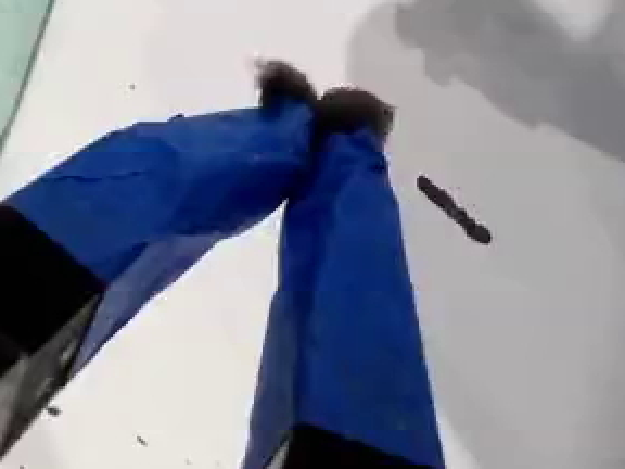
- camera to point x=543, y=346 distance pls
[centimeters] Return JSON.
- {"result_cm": 15.4}
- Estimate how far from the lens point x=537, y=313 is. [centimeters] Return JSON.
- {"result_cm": 15.4}
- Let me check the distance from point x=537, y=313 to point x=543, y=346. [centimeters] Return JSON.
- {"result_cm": 0.5}
